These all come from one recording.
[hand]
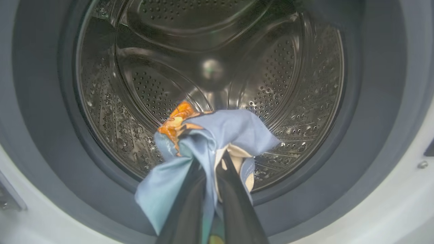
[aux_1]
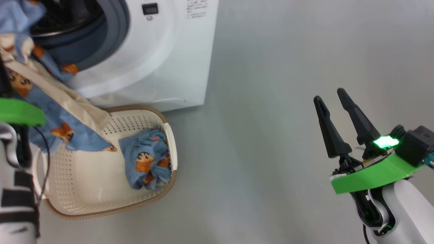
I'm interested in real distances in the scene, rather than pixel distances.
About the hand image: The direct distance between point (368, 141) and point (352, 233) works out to 0.138 m.
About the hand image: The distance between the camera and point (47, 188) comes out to 0.140 m.
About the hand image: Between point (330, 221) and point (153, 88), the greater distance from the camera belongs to point (153, 88).
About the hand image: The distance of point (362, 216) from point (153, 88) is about 0.493 m.
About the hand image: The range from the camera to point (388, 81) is 0.118 m.
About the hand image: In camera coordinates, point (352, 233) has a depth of 0.201 m.
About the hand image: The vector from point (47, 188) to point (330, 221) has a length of 0.283 m.
